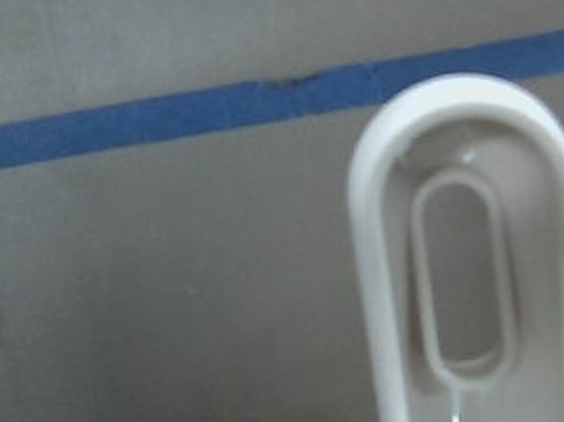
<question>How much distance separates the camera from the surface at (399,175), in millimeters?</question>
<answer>The surface at (399,175) sits about 214 mm away.</answer>
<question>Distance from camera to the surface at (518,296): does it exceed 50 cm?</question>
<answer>No</answer>
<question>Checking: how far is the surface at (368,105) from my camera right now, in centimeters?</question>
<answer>Its depth is about 21.4 cm.</answer>
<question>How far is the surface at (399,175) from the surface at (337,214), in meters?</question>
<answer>It's about 0.017 m.</answer>
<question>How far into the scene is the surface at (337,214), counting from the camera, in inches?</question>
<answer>Roughly 8.5 in.</answer>
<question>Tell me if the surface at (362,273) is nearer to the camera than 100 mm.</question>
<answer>No</answer>
